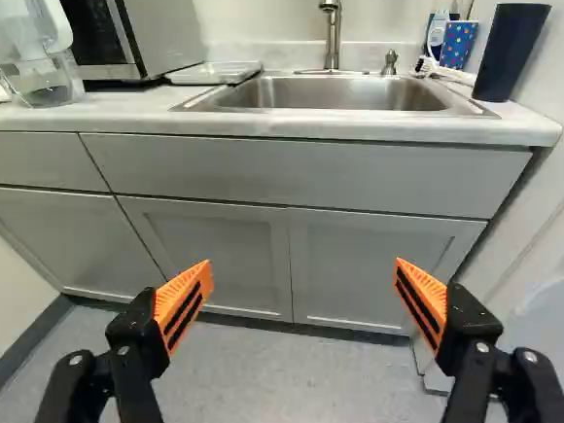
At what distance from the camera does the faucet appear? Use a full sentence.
In camera coordinates, the faucet has a depth of 68.6 cm.
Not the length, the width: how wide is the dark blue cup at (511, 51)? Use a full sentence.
Side to side, the width of the dark blue cup at (511, 51) is about 7.9 cm.
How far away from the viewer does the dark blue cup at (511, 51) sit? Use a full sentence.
In this image, the depth of the dark blue cup at (511, 51) is roughly 42.5 cm.
